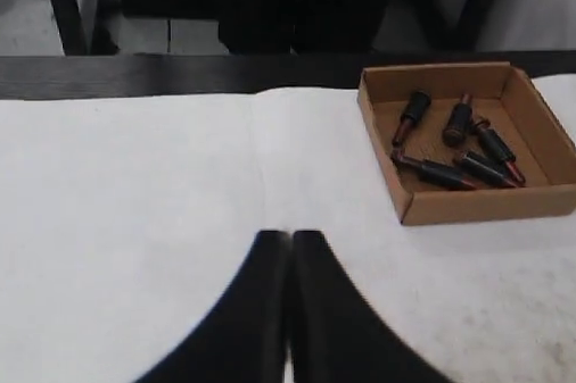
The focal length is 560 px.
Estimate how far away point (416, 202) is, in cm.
42.8
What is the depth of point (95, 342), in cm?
37.1
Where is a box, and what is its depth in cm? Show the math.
Pixel: (495, 204)
Edge pixels: (373, 148), (567, 135)
Span in pixels = sqrt((567 - 373)**2 + (148 - 135)**2) = 194 px
Real span ~ 16.8 cm
Depth = focal length * real span / span in pixels = 560 * 16.8 / 194 = 48.5 cm
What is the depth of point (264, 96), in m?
0.557
